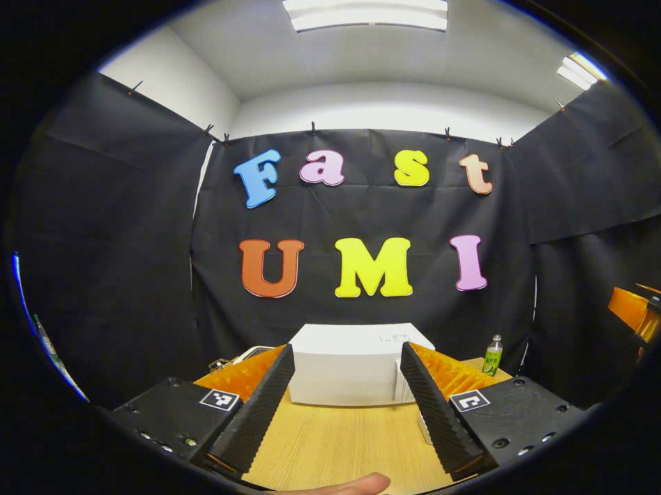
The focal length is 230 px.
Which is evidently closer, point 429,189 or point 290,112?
point 429,189

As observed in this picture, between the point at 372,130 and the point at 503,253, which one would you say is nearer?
the point at 503,253

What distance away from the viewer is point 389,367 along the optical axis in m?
0.46

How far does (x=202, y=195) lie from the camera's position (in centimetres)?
101.7

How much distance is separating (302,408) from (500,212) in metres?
1.23

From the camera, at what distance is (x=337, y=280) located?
94.0 cm

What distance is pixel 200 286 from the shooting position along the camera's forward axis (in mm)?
938

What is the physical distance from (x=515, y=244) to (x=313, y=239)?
99.1cm

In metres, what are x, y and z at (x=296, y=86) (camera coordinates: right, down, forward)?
(-0.363, -1.665, 1.515)

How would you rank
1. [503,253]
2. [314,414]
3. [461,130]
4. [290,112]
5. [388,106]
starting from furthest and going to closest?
[290,112] > [388,106] > [461,130] > [503,253] > [314,414]

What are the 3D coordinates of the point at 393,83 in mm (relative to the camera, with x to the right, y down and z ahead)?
(498, -1655, 1399)

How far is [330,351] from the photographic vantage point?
1.615 feet

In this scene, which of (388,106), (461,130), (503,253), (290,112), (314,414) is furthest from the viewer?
(290,112)

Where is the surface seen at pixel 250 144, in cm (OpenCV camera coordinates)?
(-47.3, -66.7, 109.9)

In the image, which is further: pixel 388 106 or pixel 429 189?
pixel 388 106

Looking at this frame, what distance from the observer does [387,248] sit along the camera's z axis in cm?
95.1

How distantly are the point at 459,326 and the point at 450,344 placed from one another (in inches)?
4.04

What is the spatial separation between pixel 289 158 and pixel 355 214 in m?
0.50

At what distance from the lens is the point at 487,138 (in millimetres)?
1016

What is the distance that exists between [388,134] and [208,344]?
1.57m

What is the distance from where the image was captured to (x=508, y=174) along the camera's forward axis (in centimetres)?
88.6

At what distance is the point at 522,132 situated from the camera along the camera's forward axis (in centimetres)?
98.4

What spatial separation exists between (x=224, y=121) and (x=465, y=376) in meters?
2.10
